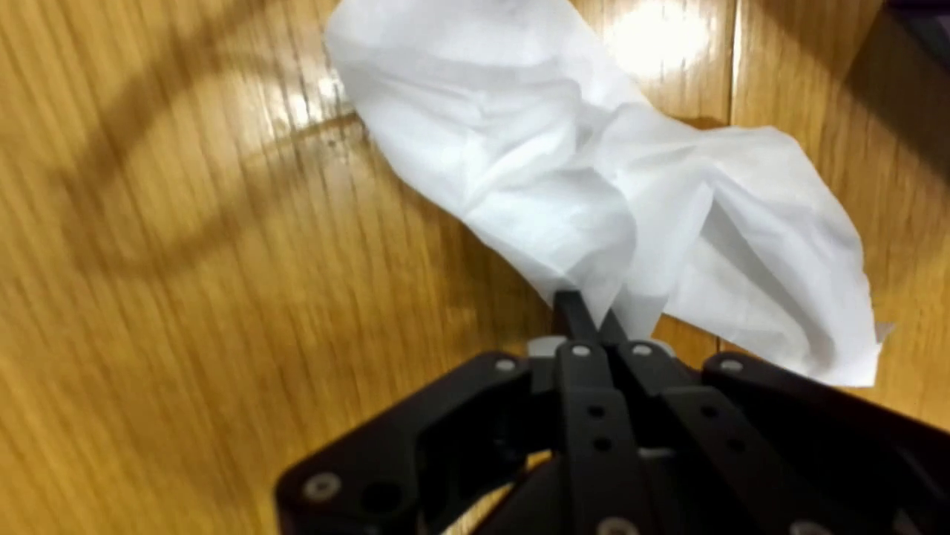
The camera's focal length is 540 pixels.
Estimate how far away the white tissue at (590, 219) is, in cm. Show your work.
Real size ≈ 6.4 cm
Opposite edges: (543, 297), (656, 111)
Size in the image = sqrt((656 - 543)^2 + (297 - 111)^2) = 218 px
Depth = focal length * real size / size in the image = 540 * 6.4 / 218 = 15.9 cm
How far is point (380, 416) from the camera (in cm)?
10.3
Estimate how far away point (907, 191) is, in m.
0.18
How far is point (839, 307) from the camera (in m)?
0.17
